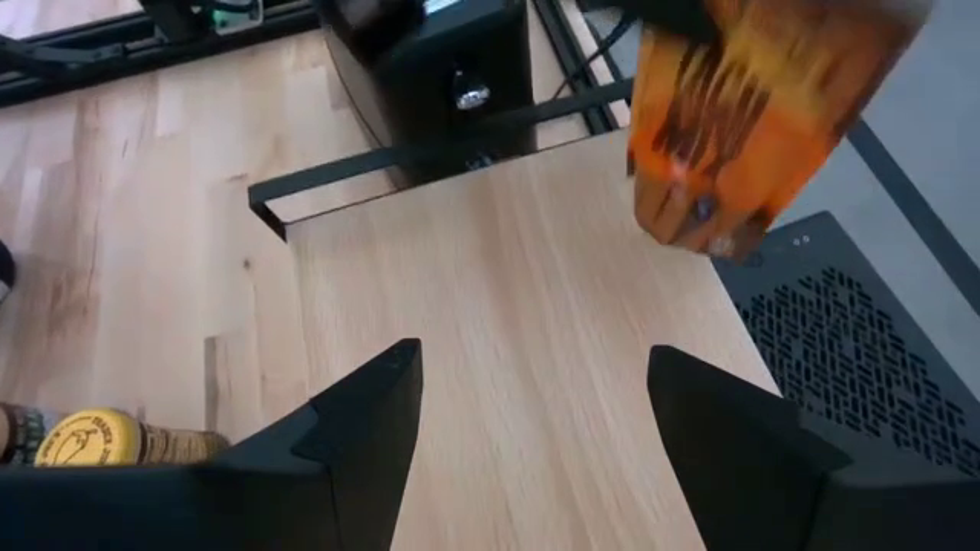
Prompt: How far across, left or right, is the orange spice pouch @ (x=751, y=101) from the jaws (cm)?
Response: Estimate: 6.6 centimeters to the right.

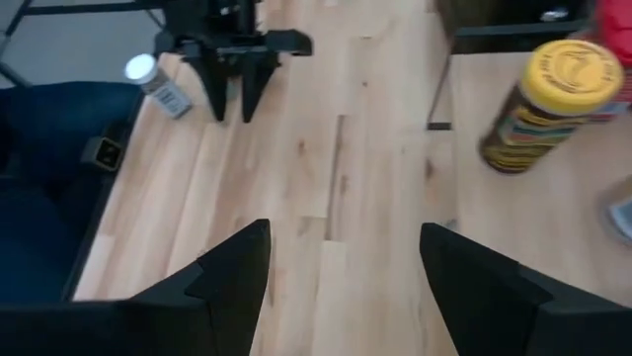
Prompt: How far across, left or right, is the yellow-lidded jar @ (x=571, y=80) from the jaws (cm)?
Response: Estimate: 13.7 centimeters to the right.

